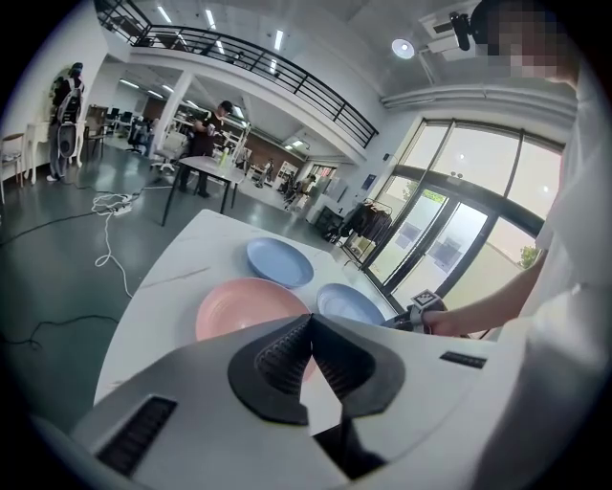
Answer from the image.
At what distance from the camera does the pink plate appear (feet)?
About 0.9 ft from the camera.
